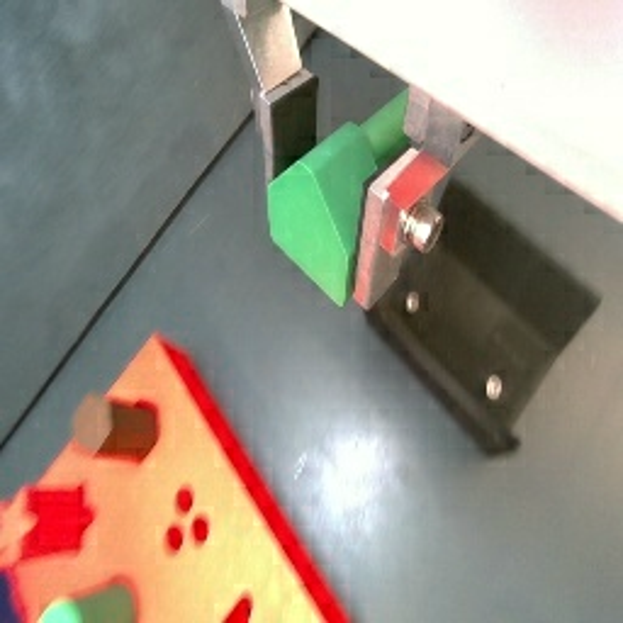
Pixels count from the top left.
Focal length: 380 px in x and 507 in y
Depth to the spot at pixel (334, 169), please. Report lengths in meters. Answer: 0.133 m.
Checking: how far is the spot at pixel (156, 81) from my camera right now? Report lengths in meters. Answer: 0.361 m.
So how much further back is the spot at pixel (23, 266) than the spot at pixel (604, 402), then? Report lengths in meters. Answer: 0.091 m.
More than 0.18 m between the camera and the spot at pixel (500, 283)? Reply YES or NO. Answer: YES.
Find the depth of the spot at pixel (356, 595). Report lengths in meters. Answer: 0.277 m.
